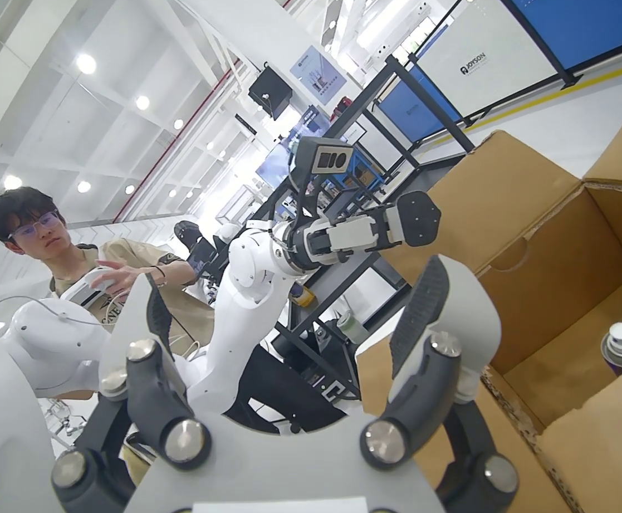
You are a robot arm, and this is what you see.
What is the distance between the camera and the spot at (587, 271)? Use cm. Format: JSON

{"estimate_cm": 32.7}

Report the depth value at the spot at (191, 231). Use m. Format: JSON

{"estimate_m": 1.692}

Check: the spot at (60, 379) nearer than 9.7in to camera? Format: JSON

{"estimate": false}

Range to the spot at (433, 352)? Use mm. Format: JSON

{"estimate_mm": 77}

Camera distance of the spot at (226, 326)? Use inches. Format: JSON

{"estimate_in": 16.8}

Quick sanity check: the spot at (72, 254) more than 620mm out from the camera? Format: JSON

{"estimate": true}

